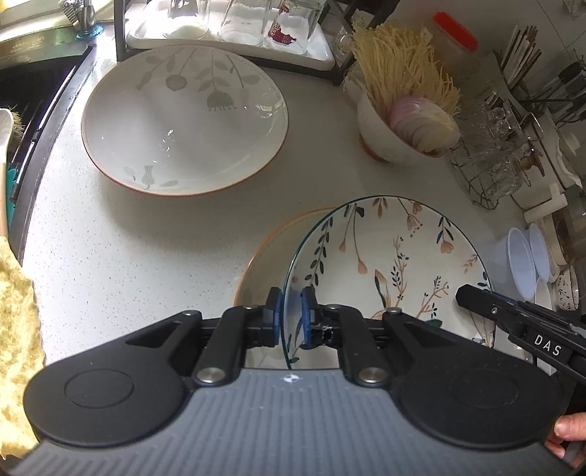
Operator: Please determine whether the point at (153, 154) is closer to the camera than the small bowl located at (388, 143).
Robot: yep
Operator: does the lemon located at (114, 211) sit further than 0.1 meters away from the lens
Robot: I don't see the lemon anywhere in the frame.
Operator: How far away from the viewer does the floral plate located at (385, 256) sit in m? A rough figure will do.
Robot: 0.22 meters
Operator: How much distance separates the camera from the white speckled counter located at (128, 264) in m? A rough figure will do.
Robot: 0.18 meters
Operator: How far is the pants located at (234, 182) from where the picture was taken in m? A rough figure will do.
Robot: I'd need a view that shows the pants, and this one doesn't.
Operator: depth from camera for the point at (446, 23)
(in m) A rough figure will do.
Robot: 0.29 meters
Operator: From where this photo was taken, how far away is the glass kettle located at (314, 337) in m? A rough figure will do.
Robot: I'd need a view that shows the glass kettle, and this one doesn't.
